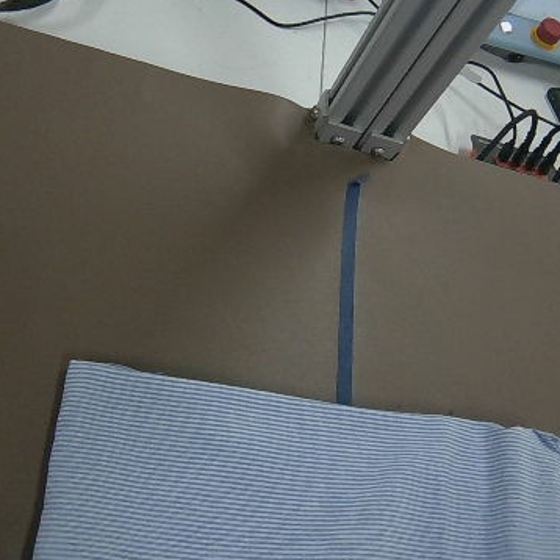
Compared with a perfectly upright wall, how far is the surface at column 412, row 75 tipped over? Roughly 2 deg
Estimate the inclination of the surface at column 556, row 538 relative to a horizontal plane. Roughly 21 deg
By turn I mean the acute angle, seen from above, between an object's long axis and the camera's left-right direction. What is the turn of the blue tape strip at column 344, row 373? Roughly 84 deg
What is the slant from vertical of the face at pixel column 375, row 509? Roughly 89 deg
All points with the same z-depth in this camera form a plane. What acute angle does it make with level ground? Roughly 32 deg
